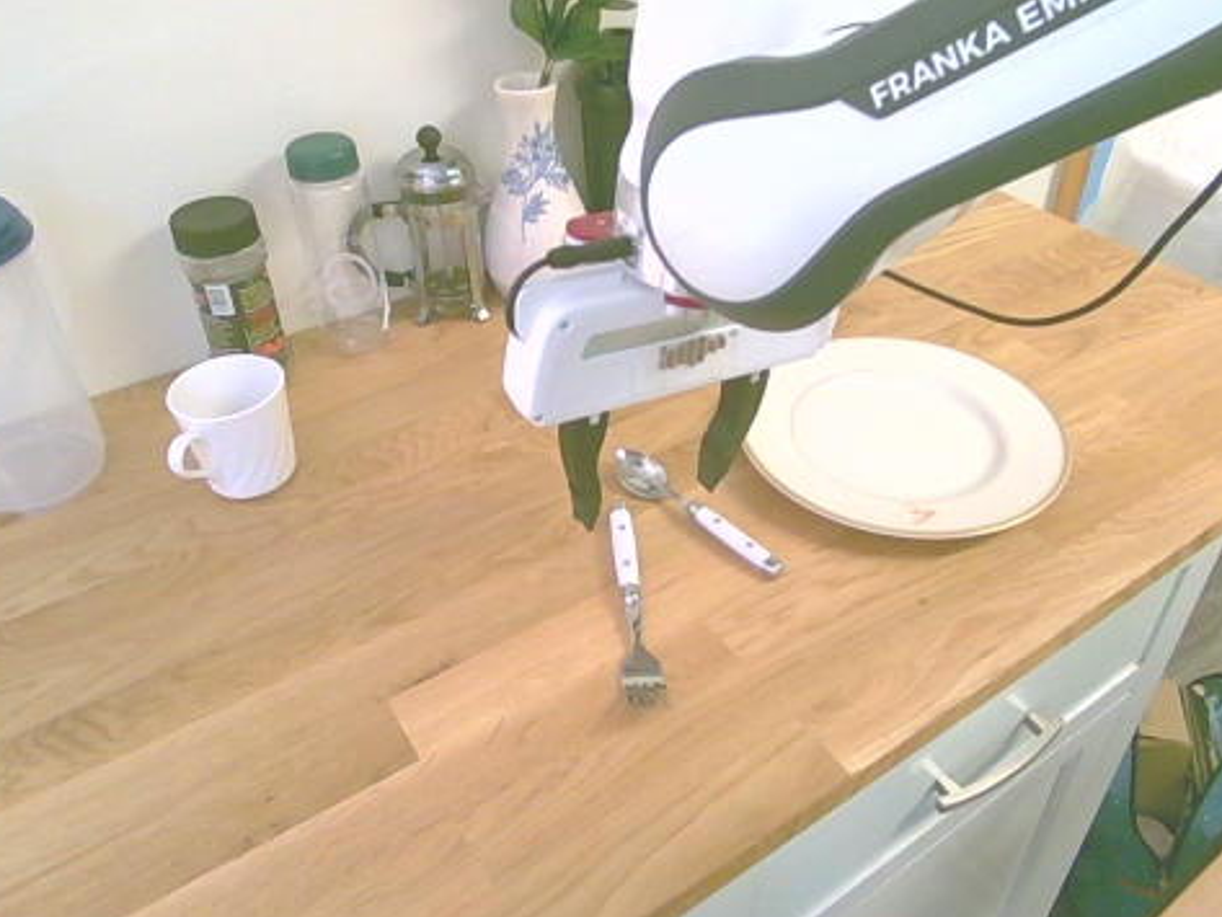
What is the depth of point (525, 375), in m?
0.510
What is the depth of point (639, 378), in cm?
54.5
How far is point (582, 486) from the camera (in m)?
0.597
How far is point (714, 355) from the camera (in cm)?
56.3
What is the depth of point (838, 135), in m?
0.325
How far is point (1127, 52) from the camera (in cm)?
27.7
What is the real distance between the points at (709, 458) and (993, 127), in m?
0.365
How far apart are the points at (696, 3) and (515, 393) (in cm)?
20.9
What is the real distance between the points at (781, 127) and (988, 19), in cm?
7.0
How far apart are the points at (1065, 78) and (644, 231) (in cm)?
23.4
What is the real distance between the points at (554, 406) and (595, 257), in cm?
8.1
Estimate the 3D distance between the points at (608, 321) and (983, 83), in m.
0.246
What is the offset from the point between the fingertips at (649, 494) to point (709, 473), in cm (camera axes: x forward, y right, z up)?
1.0, 3.8, 1.2
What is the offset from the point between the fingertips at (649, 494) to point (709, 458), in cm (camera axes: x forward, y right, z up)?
0.6, 3.8, 2.2
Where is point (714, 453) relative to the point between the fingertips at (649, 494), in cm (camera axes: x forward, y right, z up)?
-0.1, 4.0, 2.6
